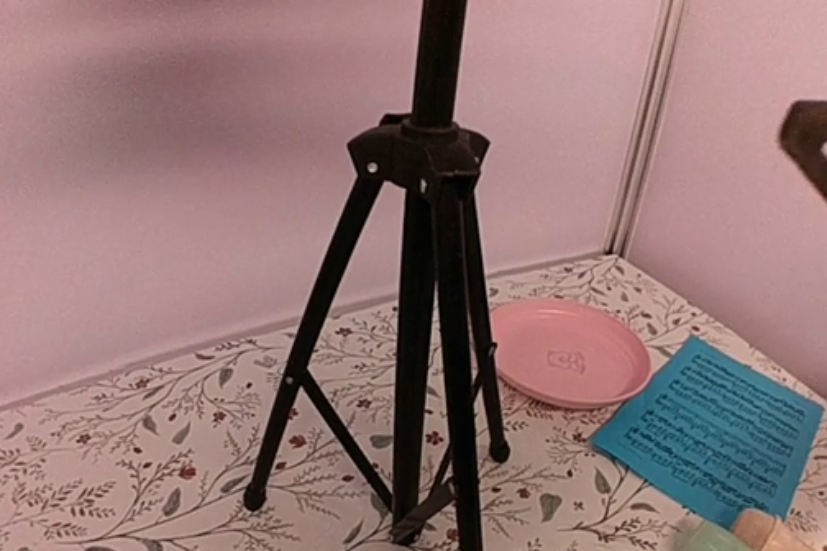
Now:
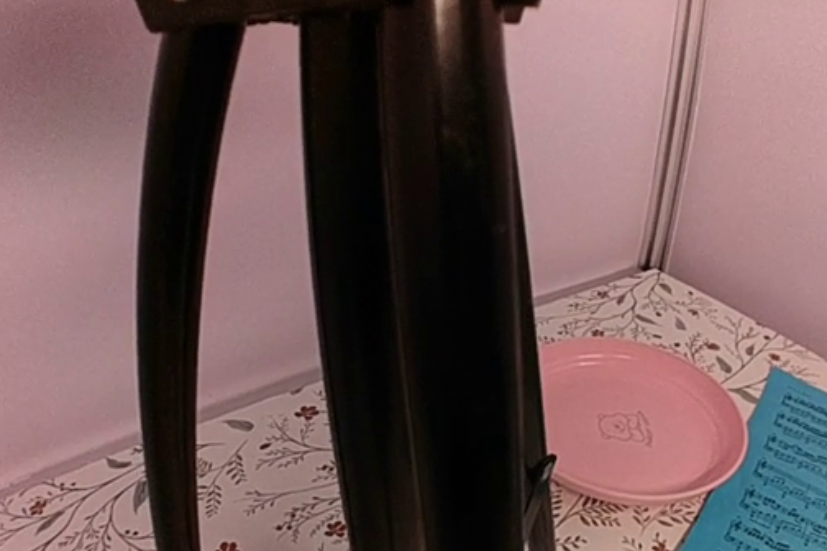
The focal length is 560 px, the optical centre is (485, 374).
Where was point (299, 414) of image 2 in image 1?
[338, 332]
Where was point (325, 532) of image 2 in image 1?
[357, 404]
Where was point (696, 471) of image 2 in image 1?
[612, 393]
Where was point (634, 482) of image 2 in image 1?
[566, 394]
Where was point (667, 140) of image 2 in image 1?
[633, 153]
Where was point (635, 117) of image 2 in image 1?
[608, 134]
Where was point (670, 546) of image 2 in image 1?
[585, 436]
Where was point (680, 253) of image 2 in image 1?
[636, 244]
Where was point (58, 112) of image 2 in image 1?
[194, 107]
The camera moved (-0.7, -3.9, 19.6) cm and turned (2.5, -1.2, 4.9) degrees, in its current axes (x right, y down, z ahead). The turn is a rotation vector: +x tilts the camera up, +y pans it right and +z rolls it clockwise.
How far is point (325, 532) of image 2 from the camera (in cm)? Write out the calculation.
Match in image 1: (357, 404)
Lens distortion: too large to triangulate
Depth ≈ 34.4 cm
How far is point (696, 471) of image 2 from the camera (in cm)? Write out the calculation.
Match in image 1: (612, 393)
Lens distortion: too large to triangulate
Depth ≈ 39.8 cm
